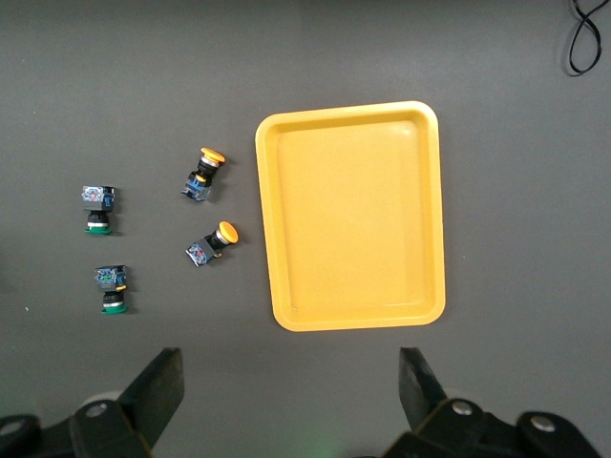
(1) How far is the spot at pixel x=516, y=405 from where the picture was taken? Round it. Tell me briefly.
Solution: It's about 0.60 m away.
(2) Let me know the depth of the spot at pixel x=31, y=301. Round it. Tell me briefly.
Solution: The depth is 0.65 m.
(3) Say the depth of the spot at pixel x=343, y=41. Round it. Tell me briefly.
Solution: I'd say 0.55 m.
(4) What's the range from the camera to the spot at pixel x=181, y=256? Round it. Tell me briefly.
Solution: Its depth is about 0.62 m.
